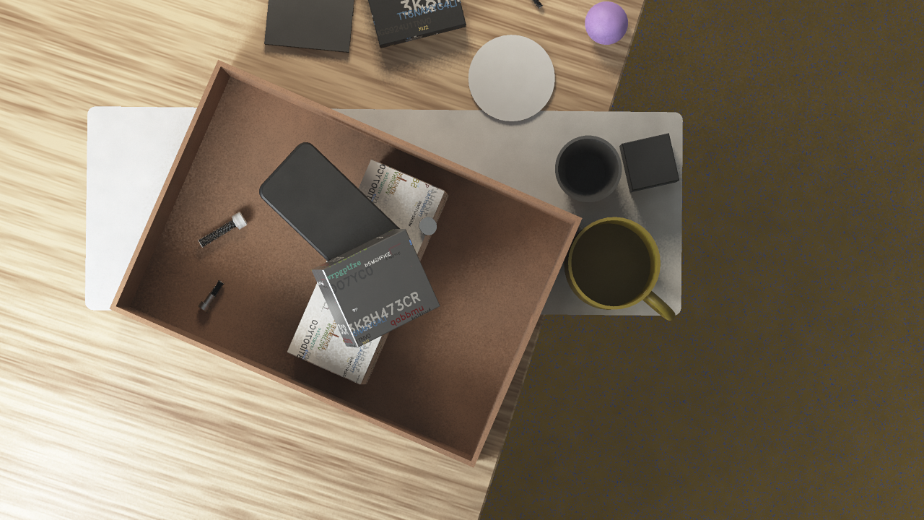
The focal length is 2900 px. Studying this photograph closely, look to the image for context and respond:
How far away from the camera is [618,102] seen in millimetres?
3578

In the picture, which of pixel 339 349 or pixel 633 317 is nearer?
pixel 339 349

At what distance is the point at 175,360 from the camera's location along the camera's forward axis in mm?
2887

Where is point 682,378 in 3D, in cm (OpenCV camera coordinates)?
(27.2, 14.6, 357.2)

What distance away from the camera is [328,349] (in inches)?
111.01

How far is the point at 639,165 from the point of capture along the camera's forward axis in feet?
9.33

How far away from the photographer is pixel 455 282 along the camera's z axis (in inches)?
113.62

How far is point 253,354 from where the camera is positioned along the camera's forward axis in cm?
288.4

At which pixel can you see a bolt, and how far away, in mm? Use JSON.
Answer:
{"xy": [210, 297], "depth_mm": 2875}

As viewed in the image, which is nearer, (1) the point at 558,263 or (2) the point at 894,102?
(1) the point at 558,263

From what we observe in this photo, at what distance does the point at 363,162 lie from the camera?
2888mm

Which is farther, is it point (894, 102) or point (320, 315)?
point (894, 102)

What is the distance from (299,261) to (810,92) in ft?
3.07

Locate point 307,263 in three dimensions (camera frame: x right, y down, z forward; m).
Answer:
(-0.154, 0.003, 2.886)

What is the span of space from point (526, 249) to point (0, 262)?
525 millimetres

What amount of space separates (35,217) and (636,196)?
1.967ft

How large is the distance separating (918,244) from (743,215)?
0.717 feet

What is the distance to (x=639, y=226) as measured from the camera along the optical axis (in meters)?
2.78

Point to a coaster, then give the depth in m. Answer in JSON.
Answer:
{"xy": [511, 78], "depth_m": 2.889}
